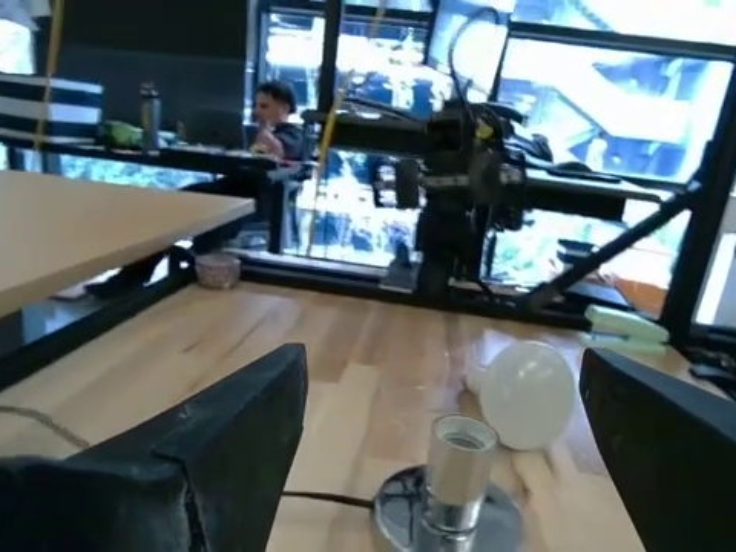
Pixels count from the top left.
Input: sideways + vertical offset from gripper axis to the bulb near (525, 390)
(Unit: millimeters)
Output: Right by 116 mm, then down by 198 mm
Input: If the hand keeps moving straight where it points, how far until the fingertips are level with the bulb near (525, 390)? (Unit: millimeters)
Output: 303 mm
